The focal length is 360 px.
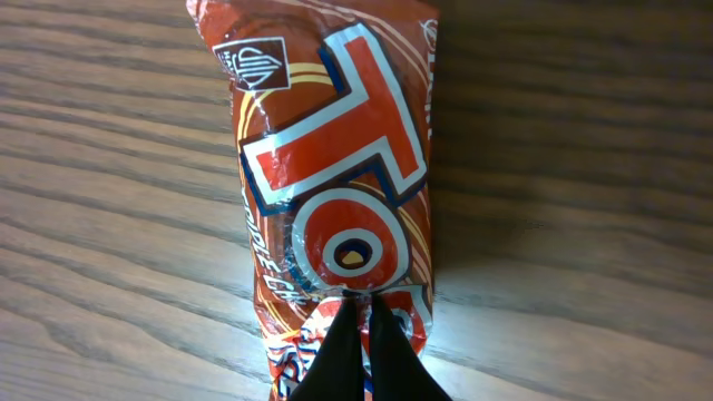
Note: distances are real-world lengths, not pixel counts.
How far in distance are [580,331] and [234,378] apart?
0.359 feet

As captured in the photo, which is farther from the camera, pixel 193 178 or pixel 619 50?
pixel 193 178

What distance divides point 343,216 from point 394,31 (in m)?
0.040

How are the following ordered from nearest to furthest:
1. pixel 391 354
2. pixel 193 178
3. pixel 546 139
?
pixel 391 354 < pixel 546 139 < pixel 193 178

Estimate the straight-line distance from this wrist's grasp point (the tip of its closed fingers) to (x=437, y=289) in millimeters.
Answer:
26

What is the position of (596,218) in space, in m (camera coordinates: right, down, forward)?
(0.060, 0.005, 0.089)

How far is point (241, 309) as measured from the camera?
0.116 m

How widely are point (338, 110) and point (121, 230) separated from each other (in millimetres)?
88

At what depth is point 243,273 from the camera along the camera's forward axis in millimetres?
112

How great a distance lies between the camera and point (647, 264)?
0.089 meters

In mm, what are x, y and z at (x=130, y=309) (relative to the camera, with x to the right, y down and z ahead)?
(-77, 38, 125)

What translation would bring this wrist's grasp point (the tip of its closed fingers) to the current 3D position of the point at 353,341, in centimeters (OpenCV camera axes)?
(0.0, -0.7, -2.4)

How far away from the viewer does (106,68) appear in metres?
0.102

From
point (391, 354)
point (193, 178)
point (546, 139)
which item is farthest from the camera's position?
point (193, 178)

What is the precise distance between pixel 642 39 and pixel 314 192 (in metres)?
0.078

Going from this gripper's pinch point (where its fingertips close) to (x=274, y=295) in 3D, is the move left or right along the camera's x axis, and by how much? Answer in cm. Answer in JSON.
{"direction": "left", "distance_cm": 1.9}

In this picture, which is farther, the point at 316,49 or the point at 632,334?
the point at 632,334

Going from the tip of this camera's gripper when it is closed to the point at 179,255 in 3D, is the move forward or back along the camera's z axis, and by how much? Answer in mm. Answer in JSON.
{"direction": "forward", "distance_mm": 20}

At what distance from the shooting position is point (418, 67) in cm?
7.7

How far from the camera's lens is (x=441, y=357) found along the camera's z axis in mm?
107

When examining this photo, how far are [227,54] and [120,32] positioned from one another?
0.048 meters

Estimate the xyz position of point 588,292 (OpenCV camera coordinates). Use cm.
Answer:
(6.2, 2.5, 9.4)

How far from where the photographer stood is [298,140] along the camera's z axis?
75 mm

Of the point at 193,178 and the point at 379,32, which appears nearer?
the point at 379,32

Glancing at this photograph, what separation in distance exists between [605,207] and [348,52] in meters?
0.072

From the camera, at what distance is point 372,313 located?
8.2 centimetres

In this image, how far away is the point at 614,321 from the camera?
3.72 inches
